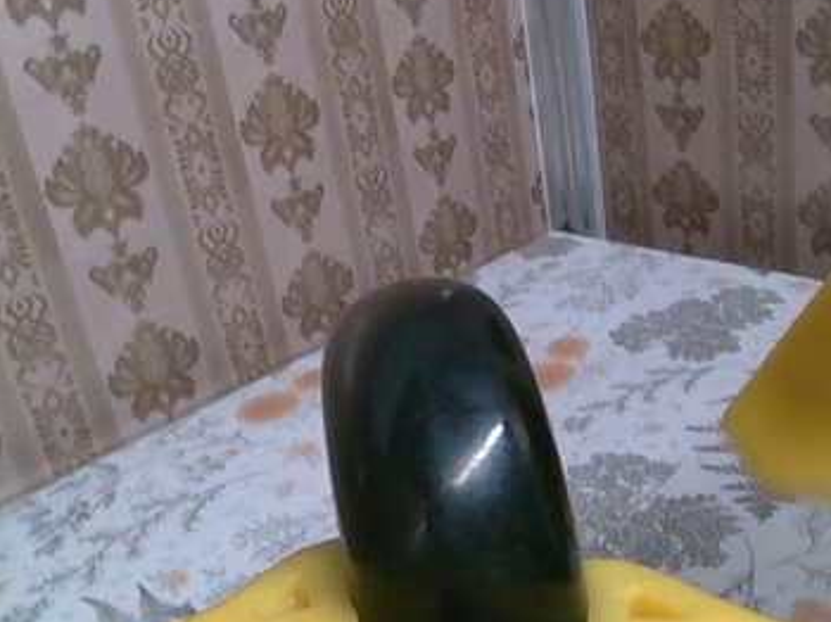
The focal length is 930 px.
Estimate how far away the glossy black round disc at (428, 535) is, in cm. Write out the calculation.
Real span ≈ 1.8 cm
Opposite edges: (349, 552), (570, 507)
Span in the image = √((570 − 349)² + (552 − 507)²) = 226 px
Depth = focal length × real span ÷ span in the image = 930 × 1.8 ÷ 226 = 7.4 cm
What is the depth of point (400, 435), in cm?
7.6
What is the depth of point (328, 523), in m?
0.484
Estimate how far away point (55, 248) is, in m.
0.579
